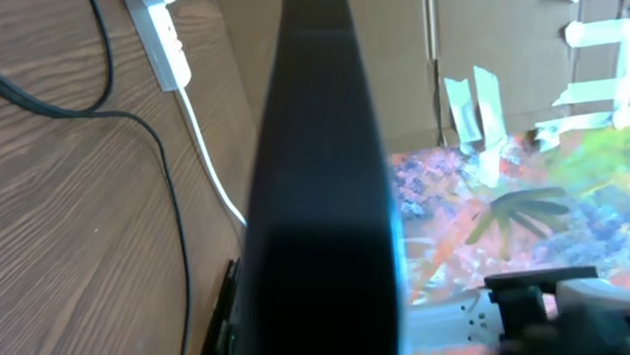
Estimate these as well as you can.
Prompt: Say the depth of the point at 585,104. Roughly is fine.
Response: 0.92 m

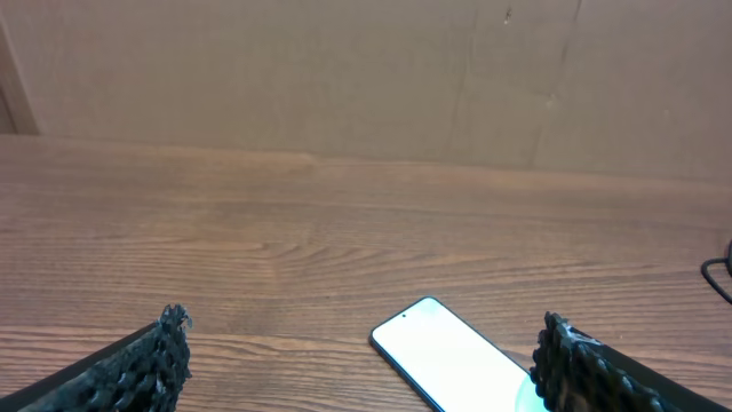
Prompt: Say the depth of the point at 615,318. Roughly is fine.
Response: 0.34 m

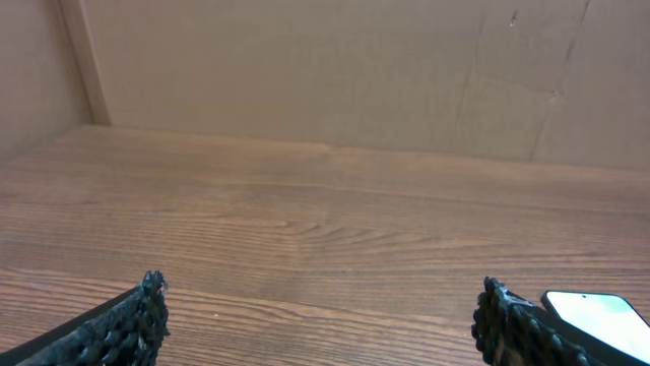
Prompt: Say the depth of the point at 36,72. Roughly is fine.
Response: 0.57 m

